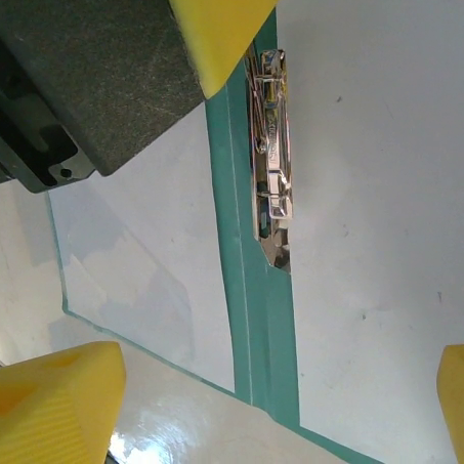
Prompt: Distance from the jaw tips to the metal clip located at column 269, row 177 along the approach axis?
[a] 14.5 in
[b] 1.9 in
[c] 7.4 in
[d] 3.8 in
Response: [d] 3.8 in

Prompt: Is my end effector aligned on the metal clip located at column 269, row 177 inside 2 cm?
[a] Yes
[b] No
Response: [a] Yes

